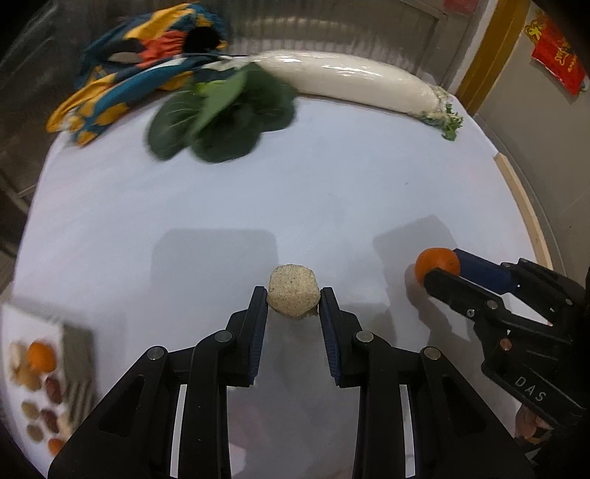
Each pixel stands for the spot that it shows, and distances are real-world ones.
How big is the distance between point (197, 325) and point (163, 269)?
4.9cm

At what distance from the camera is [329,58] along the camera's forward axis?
0.214 m

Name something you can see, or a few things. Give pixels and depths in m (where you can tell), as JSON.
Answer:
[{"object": "long white radish", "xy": [353, 79], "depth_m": 0.226}, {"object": "colourful cloth", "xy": [147, 66]}, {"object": "blurred tray", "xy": [73, 342]}, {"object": "wooden strip", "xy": [524, 205]}, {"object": "beige speckled chunk", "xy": [294, 294], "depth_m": 0.112}]

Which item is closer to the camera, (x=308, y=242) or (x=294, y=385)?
(x=294, y=385)

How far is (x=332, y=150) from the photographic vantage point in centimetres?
21.7

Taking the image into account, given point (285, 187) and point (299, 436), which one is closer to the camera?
point (299, 436)

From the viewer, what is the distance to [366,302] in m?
0.154

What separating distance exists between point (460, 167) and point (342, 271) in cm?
24.9

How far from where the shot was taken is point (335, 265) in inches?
6.47

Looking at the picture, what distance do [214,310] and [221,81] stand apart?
0.836 ft

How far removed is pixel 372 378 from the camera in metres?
0.057

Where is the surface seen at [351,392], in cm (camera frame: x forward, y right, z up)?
(12.5, 4.1, -10.3)

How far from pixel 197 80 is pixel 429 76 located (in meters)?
0.549

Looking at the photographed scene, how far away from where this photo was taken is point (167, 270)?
5.87 inches

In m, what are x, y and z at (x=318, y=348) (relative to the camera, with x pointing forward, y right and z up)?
(0.138, 0.017, -0.071)

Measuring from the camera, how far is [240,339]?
0.079m

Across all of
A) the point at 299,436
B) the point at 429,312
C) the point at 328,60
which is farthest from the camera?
the point at 328,60

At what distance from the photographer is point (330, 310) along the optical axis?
0.098m
